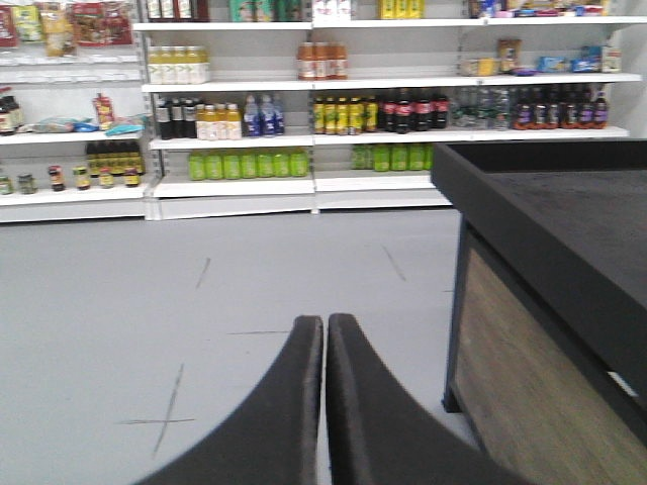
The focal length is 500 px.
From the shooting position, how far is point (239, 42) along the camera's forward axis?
285.8cm

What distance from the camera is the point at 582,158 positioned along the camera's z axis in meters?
1.22

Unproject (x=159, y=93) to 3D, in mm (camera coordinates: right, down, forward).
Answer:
(-903, -751, 2839)

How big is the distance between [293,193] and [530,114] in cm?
142.1

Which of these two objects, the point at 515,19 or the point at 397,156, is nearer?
the point at 515,19

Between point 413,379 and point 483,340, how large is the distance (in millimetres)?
464

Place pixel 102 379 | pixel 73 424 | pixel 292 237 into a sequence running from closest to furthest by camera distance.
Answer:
pixel 73 424, pixel 102 379, pixel 292 237

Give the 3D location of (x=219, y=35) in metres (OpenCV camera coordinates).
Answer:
(-0.560, -1.072, 2.828)

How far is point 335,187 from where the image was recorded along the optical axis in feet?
9.32

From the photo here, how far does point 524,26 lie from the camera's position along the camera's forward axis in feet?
9.63

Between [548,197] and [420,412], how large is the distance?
1.07 meters

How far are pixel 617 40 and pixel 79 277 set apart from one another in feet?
10.57

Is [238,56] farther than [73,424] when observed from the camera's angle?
Yes

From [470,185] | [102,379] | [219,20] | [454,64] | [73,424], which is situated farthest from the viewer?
[454,64]

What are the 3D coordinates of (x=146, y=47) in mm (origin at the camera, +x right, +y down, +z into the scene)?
(-962, -993, 2804)

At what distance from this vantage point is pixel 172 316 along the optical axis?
1.89m

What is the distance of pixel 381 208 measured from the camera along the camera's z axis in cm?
292.3

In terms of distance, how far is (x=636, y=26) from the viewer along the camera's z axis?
289.6 centimetres

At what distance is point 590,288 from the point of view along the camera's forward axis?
24.26 inches

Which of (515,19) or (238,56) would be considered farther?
(238,56)

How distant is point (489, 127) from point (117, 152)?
85.85 inches

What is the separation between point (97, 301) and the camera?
6.594ft

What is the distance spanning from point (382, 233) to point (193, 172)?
116.3 cm
